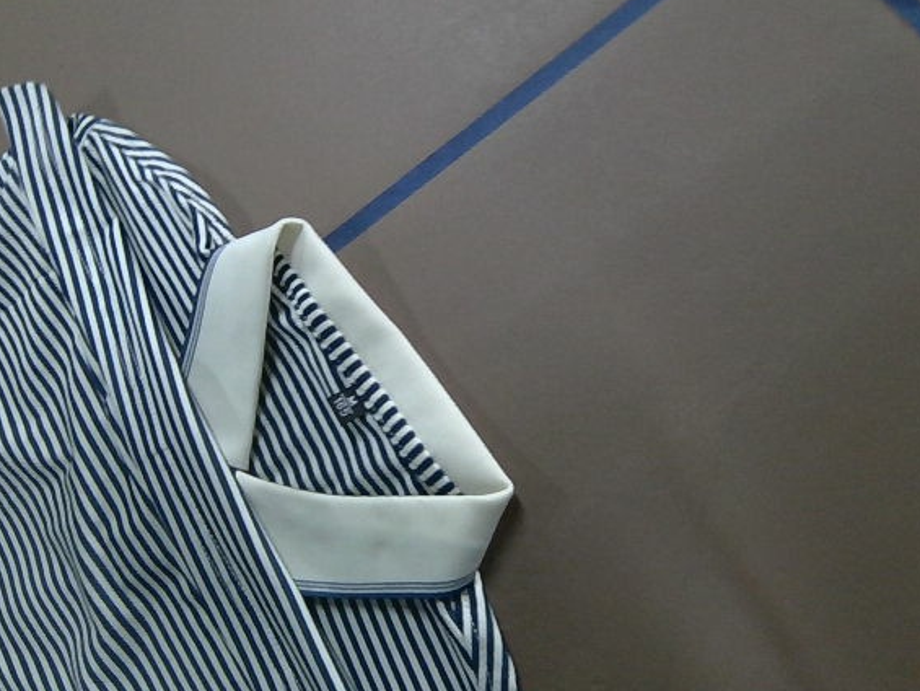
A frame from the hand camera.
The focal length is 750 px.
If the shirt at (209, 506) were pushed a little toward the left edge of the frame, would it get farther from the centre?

yes

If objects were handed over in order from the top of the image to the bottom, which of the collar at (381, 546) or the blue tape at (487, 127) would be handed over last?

the collar

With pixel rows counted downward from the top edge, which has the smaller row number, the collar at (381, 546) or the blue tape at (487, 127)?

the blue tape

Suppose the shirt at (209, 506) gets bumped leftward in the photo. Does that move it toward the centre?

no

